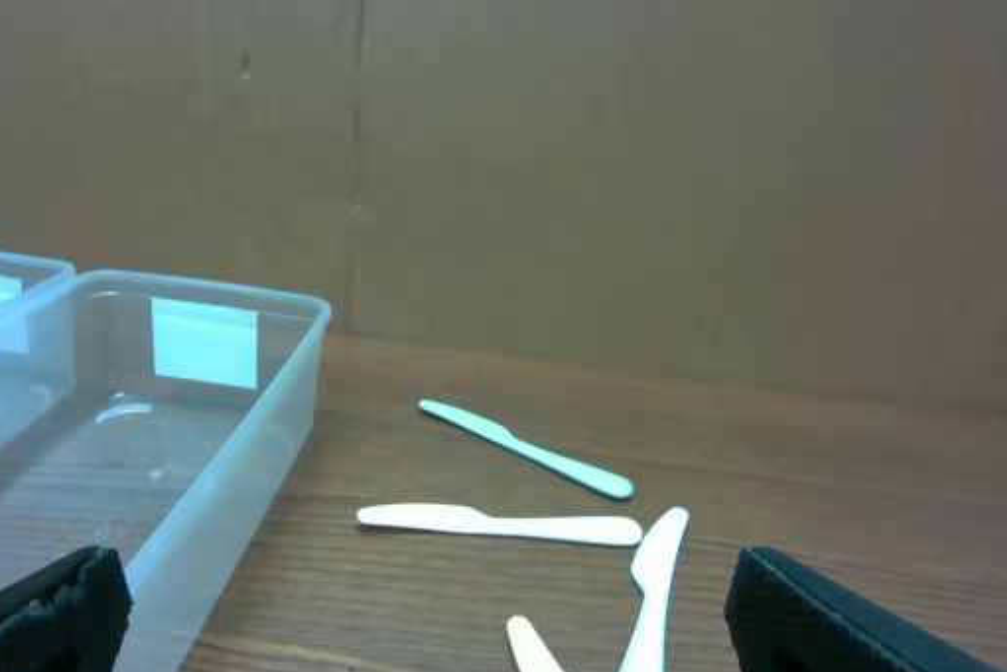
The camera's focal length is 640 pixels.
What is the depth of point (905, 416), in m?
0.58
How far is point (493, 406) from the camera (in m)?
0.54
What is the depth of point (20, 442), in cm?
43.4
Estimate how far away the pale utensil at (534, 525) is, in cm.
40.1
